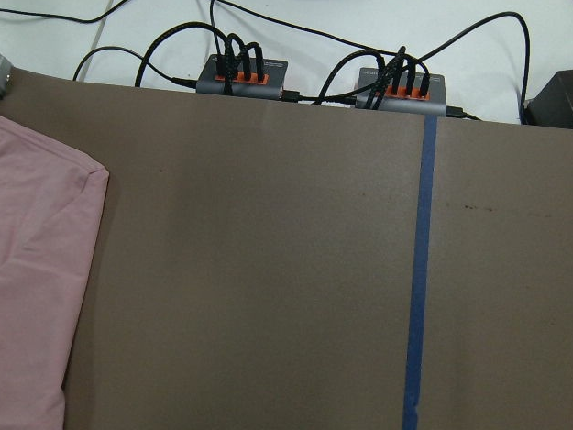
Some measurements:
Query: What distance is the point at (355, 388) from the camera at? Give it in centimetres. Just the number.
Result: 29.0
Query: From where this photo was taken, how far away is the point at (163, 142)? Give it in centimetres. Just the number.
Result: 36.3
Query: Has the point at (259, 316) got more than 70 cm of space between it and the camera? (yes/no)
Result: No
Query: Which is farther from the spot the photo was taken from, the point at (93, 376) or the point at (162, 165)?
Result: point at (162, 165)
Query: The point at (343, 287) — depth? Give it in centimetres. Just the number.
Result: 31.4
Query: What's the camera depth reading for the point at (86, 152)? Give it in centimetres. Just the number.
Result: 36.5
